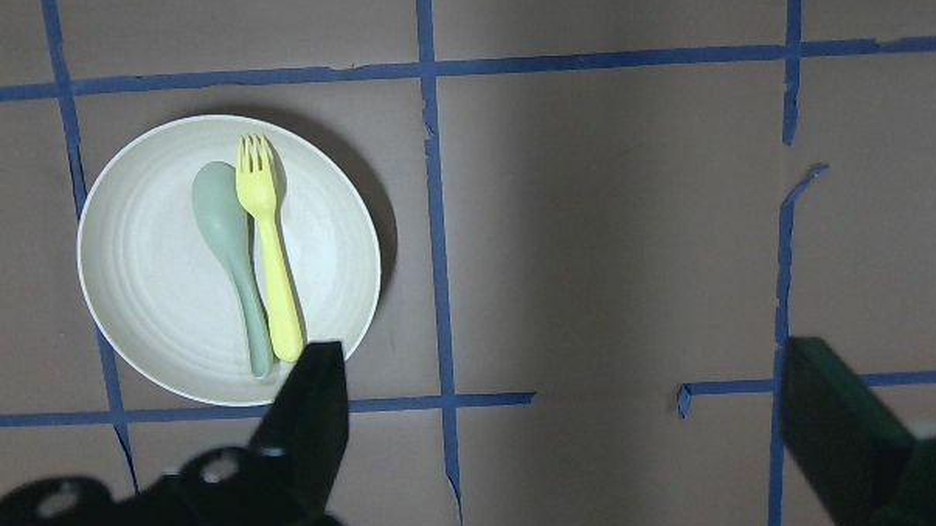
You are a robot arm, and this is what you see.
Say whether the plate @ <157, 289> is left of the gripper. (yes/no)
Yes
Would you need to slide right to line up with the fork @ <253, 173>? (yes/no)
No
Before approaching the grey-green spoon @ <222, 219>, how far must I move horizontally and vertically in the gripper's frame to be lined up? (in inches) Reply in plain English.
The sideways and vertical offset from the gripper's axis to the grey-green spoon @ <222, 219> is 8.0 in left and 1.9 in down.
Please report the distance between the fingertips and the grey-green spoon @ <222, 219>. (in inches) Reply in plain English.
Distance from the claw tips to the grey-green spoon @ <222, 219> is estimated at 14.4 in.
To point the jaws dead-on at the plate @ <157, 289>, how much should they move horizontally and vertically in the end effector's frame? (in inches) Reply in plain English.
The sideways and vertical offset from the gripper's axis to the plate @ <157, 289> is 10.2 in left and 4.1 in down.
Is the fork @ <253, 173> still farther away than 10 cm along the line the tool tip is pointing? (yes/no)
Yes
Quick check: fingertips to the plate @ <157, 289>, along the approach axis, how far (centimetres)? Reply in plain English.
The approach-axis offset between the TCP and the plate @ <157, 289> is 31.7 cm.
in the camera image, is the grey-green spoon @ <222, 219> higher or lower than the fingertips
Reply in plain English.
In the camera image, the grey-green spoon @ <222, 219> appears higher than the fingertips.
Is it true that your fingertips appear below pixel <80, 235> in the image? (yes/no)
Yes.
